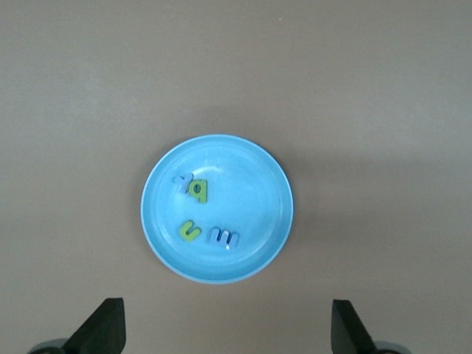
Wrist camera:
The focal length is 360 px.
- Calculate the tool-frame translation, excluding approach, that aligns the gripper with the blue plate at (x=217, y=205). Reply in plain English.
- 3.5 cm to the left and 0.7 cm up to line up with the blue plate at (x=217, y=205).
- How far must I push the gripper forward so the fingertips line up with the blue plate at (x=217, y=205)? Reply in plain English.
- 32.6 cm in the pointing direction.
